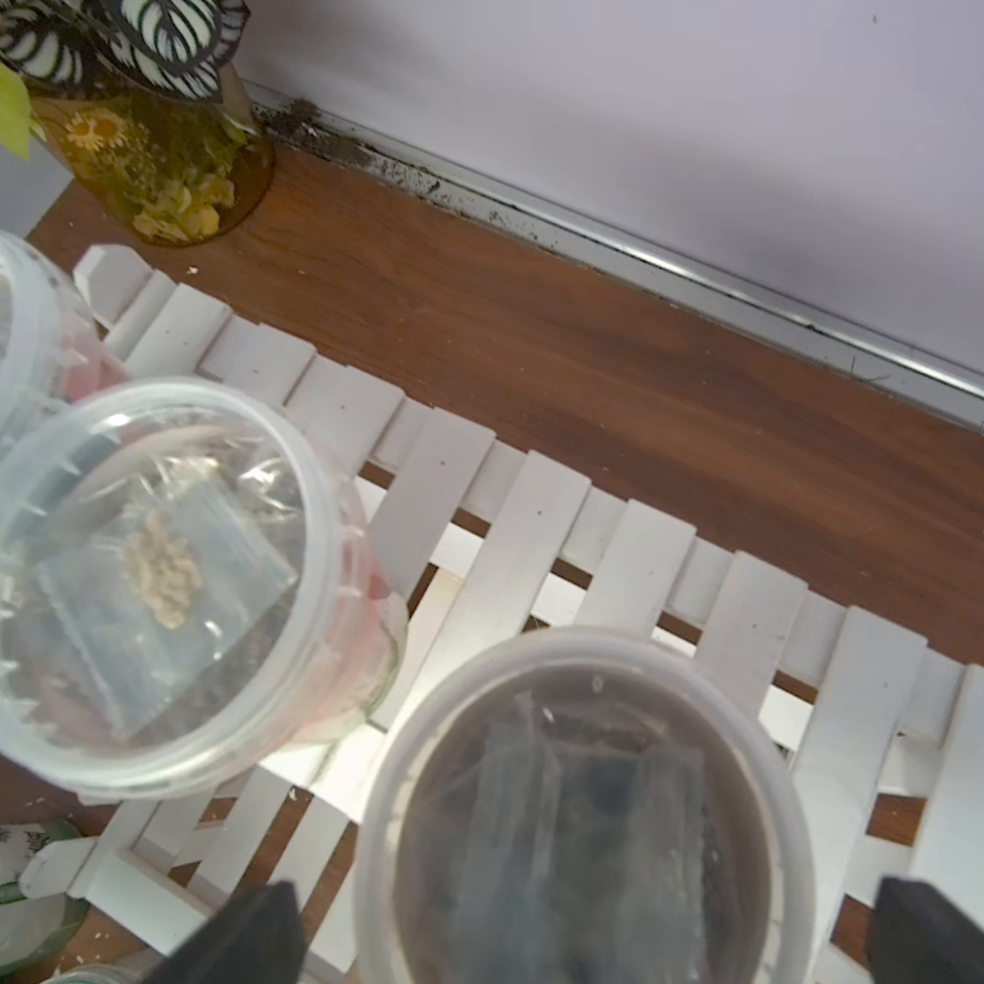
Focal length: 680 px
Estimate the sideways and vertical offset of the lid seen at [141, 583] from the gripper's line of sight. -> Slide 79 mm to the left and 29 mm up.
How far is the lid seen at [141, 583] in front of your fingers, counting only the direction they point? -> It's 40 mm.
